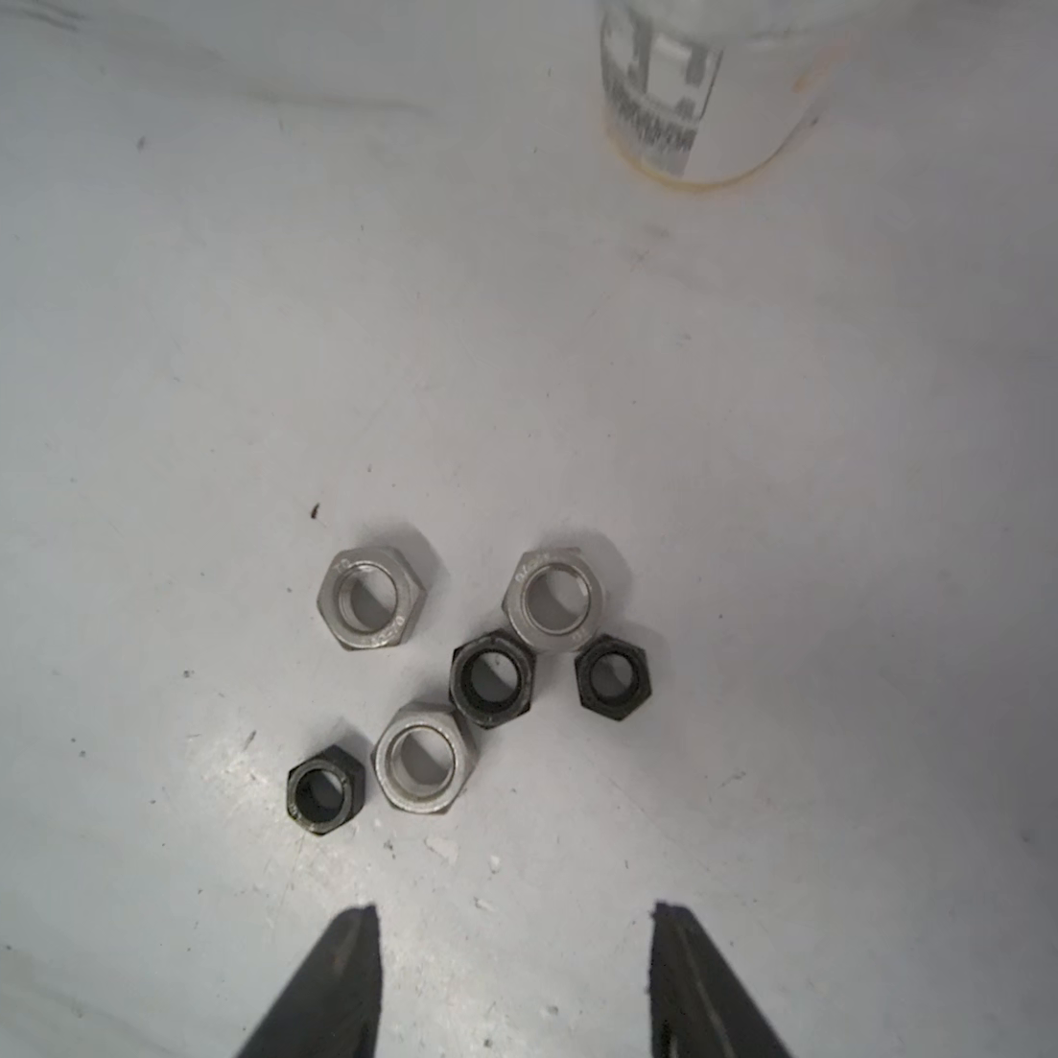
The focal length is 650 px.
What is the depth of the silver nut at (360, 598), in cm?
16.3
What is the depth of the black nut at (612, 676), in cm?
15.6
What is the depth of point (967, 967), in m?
0.153
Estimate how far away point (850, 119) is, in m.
0.163
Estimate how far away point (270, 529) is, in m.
0.170
